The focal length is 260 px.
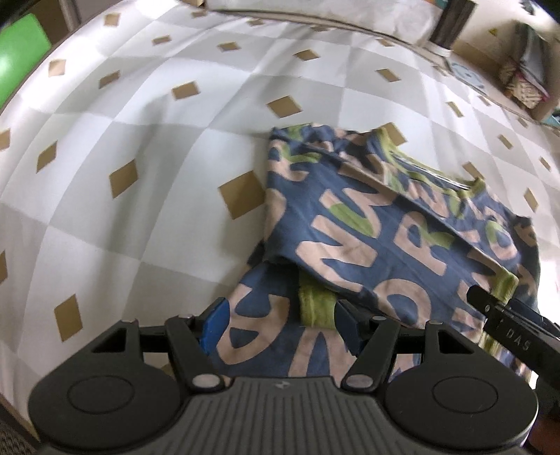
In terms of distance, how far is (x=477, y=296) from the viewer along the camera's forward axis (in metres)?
0.17

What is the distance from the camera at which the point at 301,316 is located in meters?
0.22

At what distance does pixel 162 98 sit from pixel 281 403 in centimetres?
44.3

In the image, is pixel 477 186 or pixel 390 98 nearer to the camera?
pixel 477 186

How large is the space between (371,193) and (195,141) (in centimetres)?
22.0

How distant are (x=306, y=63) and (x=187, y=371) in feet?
1.73

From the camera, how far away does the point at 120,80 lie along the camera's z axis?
0.34 m

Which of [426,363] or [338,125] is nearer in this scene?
[426,363]

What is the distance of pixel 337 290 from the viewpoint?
0.714 feet

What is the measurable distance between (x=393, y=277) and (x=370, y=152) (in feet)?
0.54

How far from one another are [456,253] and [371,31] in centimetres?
140.9

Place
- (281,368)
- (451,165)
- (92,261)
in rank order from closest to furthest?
(281,368) < (92,261) < (451,165)

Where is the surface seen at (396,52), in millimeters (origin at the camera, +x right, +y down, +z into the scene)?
(283, -472, 471)

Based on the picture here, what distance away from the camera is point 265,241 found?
22.3cm

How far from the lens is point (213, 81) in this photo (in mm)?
377

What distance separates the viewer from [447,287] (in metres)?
0.23

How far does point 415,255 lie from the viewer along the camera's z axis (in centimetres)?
24.3

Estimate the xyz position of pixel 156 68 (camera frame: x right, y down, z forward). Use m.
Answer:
(-0.233, -0.326, 0.363)

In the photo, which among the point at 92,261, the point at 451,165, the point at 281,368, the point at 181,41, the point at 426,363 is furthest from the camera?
the point at 181,41

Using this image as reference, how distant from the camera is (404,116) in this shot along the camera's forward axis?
0.38m

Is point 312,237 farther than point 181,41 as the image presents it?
No

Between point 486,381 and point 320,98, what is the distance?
16.84 inches

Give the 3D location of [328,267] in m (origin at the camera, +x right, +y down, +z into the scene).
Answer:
(0.039, 0.021, 0.218)
